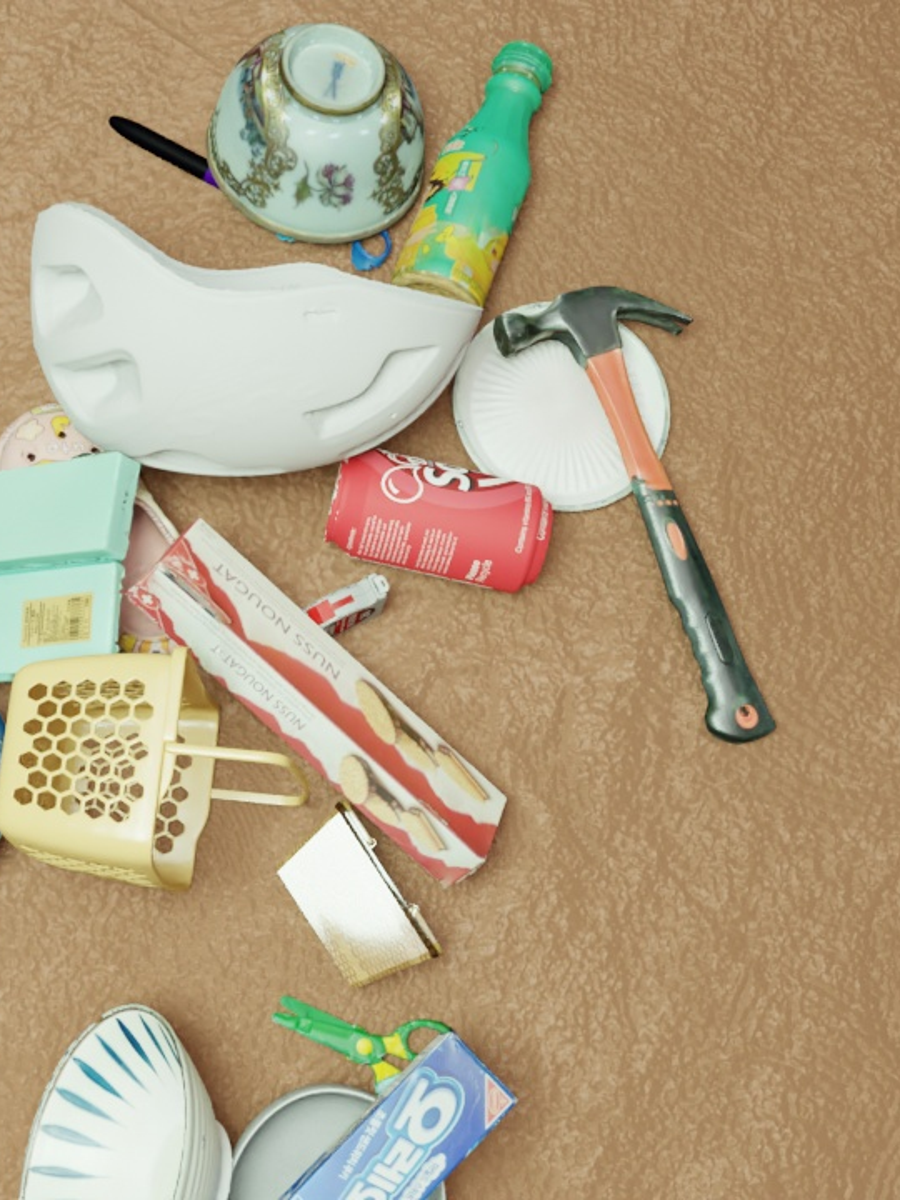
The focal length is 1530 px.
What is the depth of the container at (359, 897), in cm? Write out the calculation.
Endpoints: (336, 808), (433, 958)
Physical span ≈ 11.3 cm
Apparent span = √((433 - 336)² + (958 - 808)²) = 179 px
Distance from the camera = focal length × physical span / apparent span = 1530 × 11.3 / 179 = 96.6 cm
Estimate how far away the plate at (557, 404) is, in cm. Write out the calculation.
Endpoints: (452, 415), (670, 415)
Physical span ≈ 15.5 cm
Apparent span = 670 - 452 = 218 px
Distance from the camera = focal length × physical span / apparent span = 1530 × 15.5 / 218 = 108.8 cm
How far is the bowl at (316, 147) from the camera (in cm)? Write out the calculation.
Endpoints: (314, 23), (314, 243)
Physical span ≈ 15.4 cm
Apparent span = 243 - 23 = 220 px
Distance from the camera = focal length × physical span / apparent span = 1530 × 15.4 / 220 = 107.1 cm
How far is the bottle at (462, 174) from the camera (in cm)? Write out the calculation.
Endpoints: (534, 44), (437, 294)
Physical span ≈ 19.2 cm
Apparent span = √((534 - 437)² + (294 - 44)²) = 268 px
Distance from the camera = focal length × physical span / apparent span = 1530 × 19.2 / 268 = 109.6 cm
